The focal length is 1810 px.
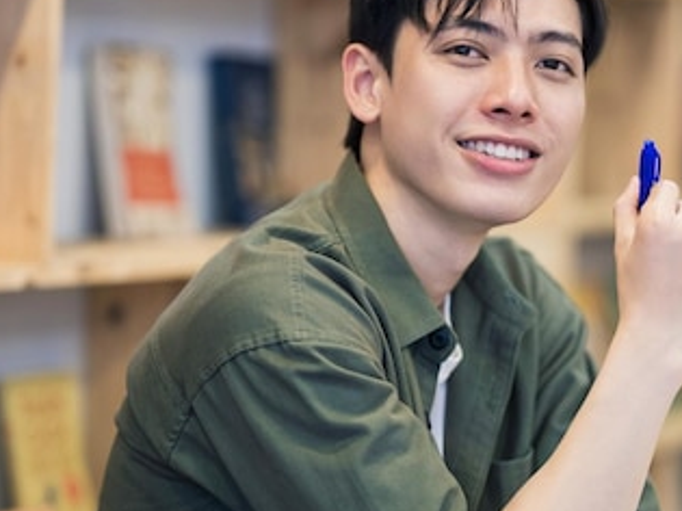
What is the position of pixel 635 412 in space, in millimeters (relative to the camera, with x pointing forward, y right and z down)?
(1466, 240, 128)

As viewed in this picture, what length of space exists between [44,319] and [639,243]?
4.15 ft

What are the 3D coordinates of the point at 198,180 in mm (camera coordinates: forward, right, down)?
(2844, -223, -116)

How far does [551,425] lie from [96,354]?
3.17 feet

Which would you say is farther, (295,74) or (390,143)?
(295,74)

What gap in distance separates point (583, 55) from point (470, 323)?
29cm

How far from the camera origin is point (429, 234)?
175cm

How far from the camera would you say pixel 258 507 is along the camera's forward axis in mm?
1511

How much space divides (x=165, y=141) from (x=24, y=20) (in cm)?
51

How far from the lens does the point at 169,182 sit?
2.71m

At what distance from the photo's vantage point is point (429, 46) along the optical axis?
170 cm

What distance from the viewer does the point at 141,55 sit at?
2.69 metres

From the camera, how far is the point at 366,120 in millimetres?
1776

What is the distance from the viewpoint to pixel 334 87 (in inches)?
114

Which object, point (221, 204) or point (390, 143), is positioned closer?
point (390, 143)

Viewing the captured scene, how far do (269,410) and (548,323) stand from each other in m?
0.49

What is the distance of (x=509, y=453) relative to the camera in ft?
6.02

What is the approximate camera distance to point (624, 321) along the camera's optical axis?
1.51 meters

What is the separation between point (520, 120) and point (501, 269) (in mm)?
236

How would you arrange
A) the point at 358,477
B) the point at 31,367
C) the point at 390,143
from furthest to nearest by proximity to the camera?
the point at 31,367 → the point at 390,143 → the point at 358,477

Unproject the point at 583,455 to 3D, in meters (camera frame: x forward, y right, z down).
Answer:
(1.46, 0.20, 0.16)

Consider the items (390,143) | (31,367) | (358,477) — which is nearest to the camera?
(358,477)
